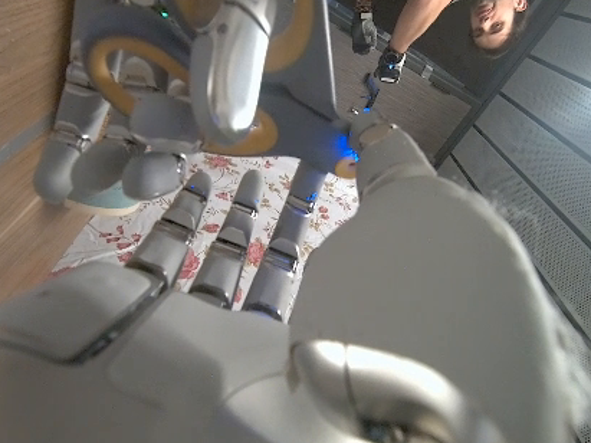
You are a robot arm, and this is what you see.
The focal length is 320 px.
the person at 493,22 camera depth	136.3 cm
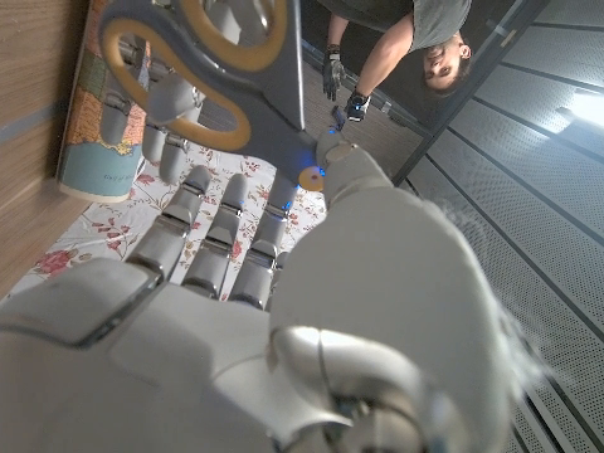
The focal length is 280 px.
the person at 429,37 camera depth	129.6 cm
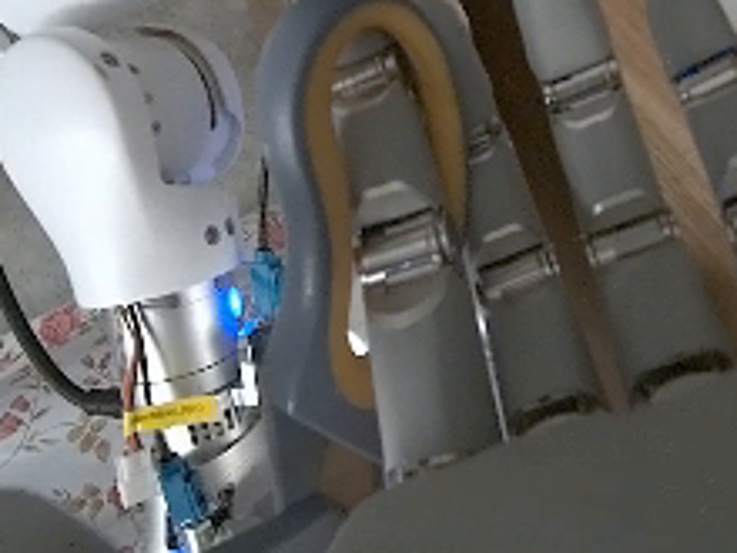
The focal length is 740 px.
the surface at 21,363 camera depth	106.2 cm
